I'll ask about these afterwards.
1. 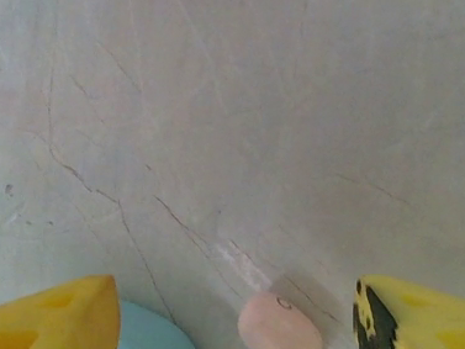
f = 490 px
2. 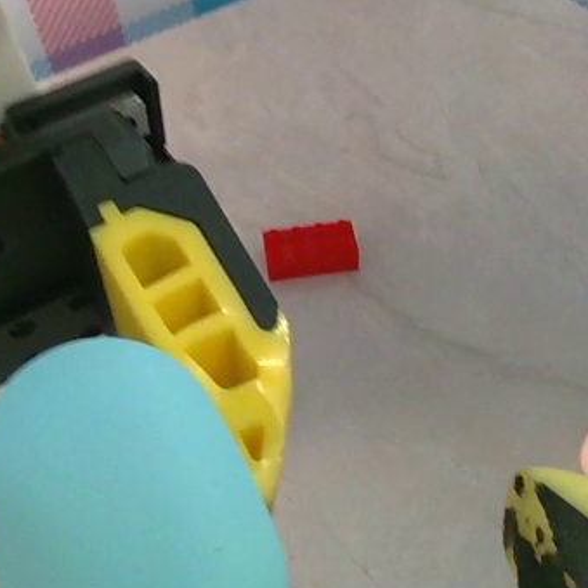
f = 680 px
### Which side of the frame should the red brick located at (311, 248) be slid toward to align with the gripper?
Left.

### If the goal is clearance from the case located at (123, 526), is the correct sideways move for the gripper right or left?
Right.

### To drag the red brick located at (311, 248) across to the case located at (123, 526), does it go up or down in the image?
Down.

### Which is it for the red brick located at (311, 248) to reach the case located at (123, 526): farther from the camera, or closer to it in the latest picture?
Closer.

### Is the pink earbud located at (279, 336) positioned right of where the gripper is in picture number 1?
Yes.

